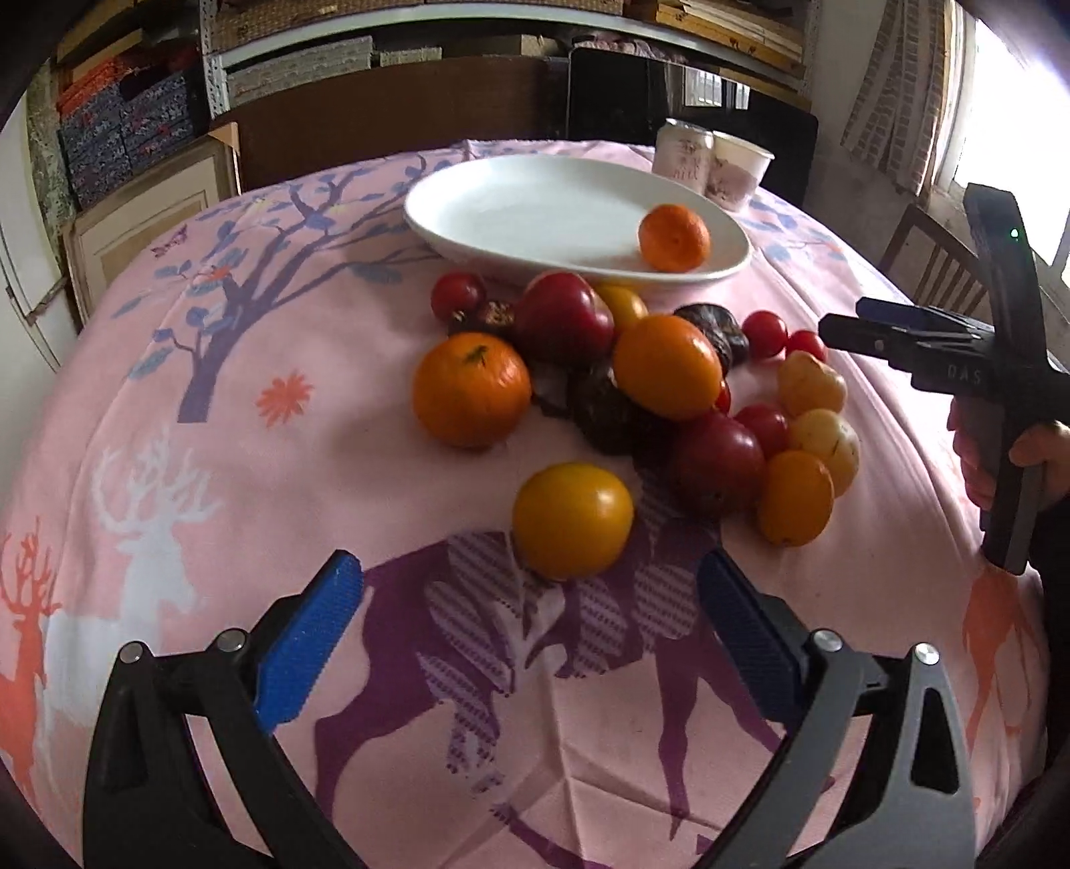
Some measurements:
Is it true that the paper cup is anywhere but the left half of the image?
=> Yes
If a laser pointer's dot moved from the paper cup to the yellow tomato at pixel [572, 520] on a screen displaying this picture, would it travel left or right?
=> Left
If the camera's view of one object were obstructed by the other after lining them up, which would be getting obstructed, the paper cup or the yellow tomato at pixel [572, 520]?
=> The paper cup
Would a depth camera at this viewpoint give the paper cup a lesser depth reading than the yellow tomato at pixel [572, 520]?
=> No
